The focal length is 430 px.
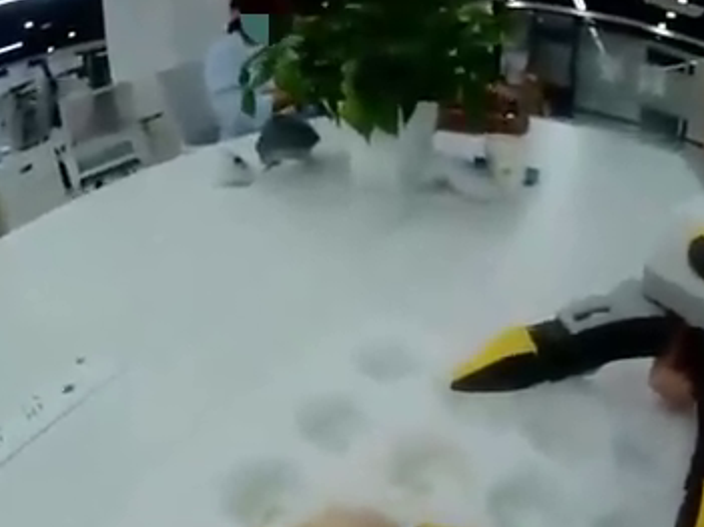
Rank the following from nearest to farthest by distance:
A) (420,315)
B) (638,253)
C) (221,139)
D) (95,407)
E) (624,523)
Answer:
(624,523), (95,407), (420,315), (638,253), (221,139)

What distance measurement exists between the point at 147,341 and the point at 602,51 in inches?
253.35

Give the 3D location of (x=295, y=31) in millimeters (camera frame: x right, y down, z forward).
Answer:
(-81, -362, 580)

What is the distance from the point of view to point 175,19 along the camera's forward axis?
2.424m

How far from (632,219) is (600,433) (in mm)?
478

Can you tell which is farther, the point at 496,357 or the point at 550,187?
the point at 550,187

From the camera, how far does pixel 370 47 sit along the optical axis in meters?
0.478

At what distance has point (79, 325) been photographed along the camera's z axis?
1.100 feet

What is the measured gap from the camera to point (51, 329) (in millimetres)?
333

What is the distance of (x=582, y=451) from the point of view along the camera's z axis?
0.568 feet

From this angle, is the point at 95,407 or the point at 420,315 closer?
the point at 95,407

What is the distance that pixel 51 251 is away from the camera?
514 millimetres

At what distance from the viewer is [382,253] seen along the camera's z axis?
425 mm

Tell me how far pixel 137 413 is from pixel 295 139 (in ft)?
1.972

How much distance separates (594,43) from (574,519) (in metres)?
6.433

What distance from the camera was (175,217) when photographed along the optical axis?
0.565 meters

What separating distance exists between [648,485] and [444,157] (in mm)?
543

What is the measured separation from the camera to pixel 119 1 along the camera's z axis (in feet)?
8.432

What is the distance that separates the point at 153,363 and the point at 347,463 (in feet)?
0.598

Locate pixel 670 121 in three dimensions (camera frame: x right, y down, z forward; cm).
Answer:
(435.5, -219.1, 442.7)

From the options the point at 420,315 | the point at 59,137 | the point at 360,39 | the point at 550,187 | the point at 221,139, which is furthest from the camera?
the point at 59,137

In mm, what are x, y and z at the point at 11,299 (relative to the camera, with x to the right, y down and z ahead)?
(-414, 24, 395)

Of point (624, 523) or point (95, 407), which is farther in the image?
point (95, 407)
